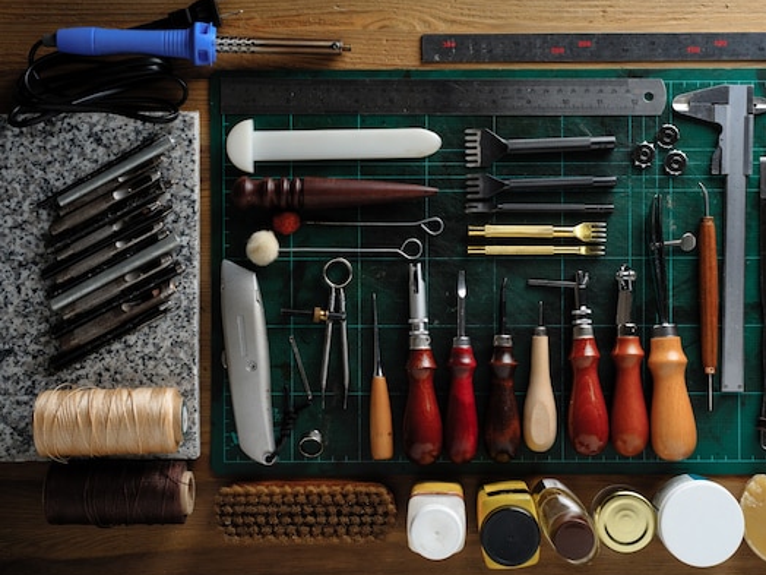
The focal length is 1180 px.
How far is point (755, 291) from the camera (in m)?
0.88
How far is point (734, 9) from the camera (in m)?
0.88
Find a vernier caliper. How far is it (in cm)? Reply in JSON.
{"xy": [737, 173], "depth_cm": 87.2}
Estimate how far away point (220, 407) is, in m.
0.88
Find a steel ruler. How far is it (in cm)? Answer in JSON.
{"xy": [439, 94], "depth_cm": 87.5}
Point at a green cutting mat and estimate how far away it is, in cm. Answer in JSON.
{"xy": [487, 274], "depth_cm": 87.8}
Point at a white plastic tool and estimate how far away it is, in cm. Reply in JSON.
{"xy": [326, 144], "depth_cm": 86.9}
